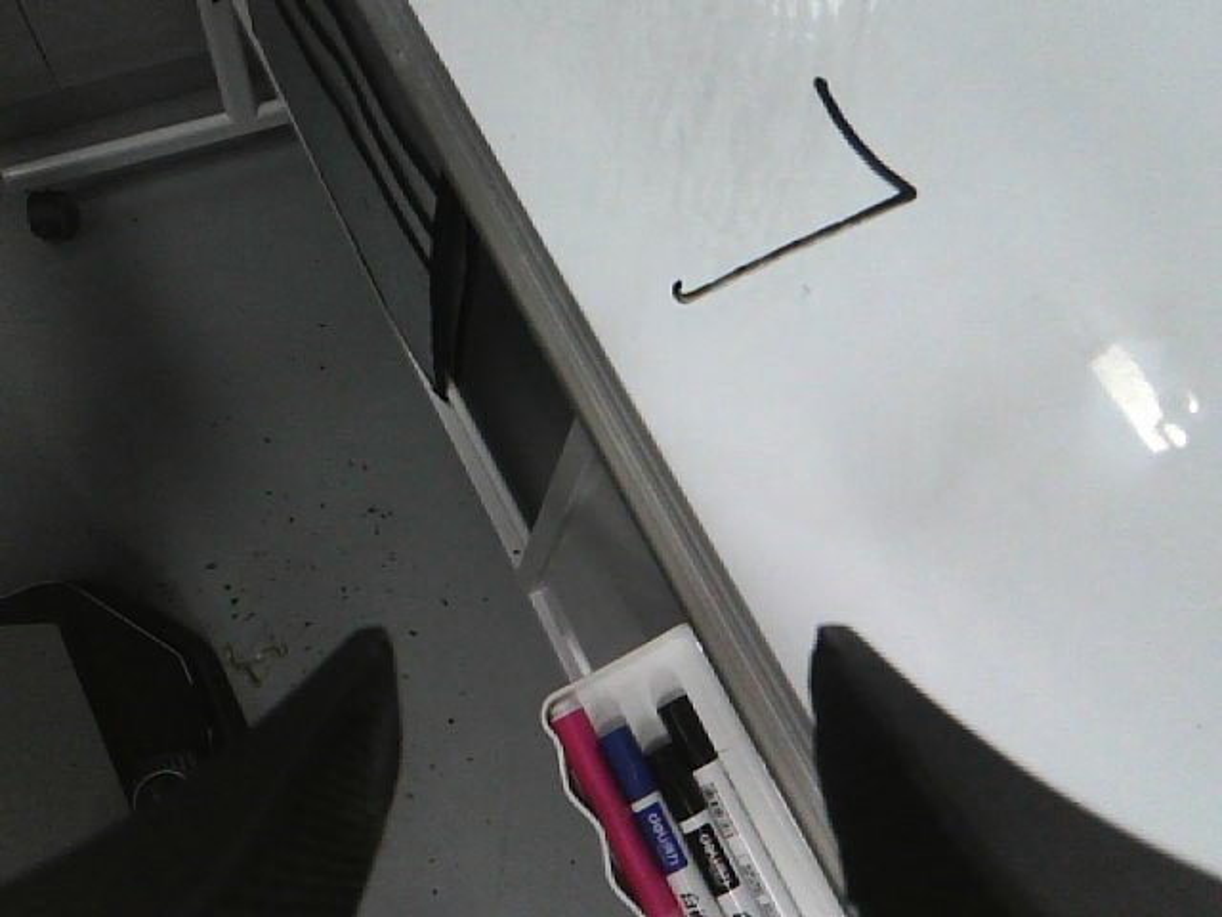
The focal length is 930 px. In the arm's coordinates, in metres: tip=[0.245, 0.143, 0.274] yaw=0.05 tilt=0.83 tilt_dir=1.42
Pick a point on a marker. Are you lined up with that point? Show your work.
Marker: at (621, 749)
Spot straight below the gripper: (429, 877)
Offset right in the picture: about 0.064 m
Offset up in the picture: about 0.034 m
Picture right, in the arm's axes = (cos(yaw), sin(yaw)) = (cos(0.05), sin(0.05)) = (0.999, 0.050)
Picture up, in the arm's axes = (-sin(yaw), cos(yaw)) = (-0.050, 0.999)
Move = offset right * picture right + offset up * picture up = 0.064 * (0.999, 0.050) + 0.034 * (-0.050, 0.999) = (0.062, 0.037) m
New position = tip + move = (0.245, 0.143) + (0.062, 0.037) = (0.307, 0.180) m
Length of the move = sqrt(0.062^2 + 0.037^2) = 0.072 m
Lined up (within 0.02 m)? 0.072 >= 0.02, so no
